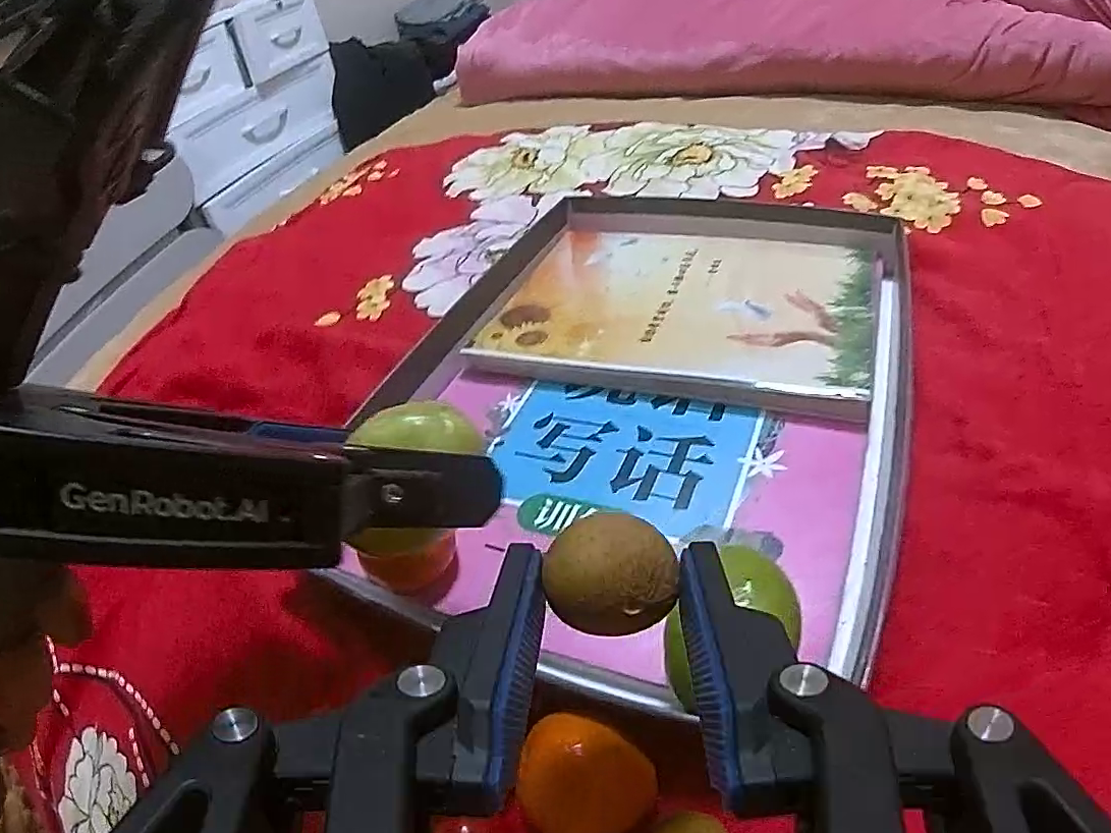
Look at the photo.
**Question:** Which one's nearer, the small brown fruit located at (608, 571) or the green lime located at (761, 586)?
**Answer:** the small brown fruit

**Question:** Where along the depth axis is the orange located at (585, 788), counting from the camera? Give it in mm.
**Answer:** 146 mm

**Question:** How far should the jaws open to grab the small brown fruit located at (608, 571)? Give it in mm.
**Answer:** 25 mm

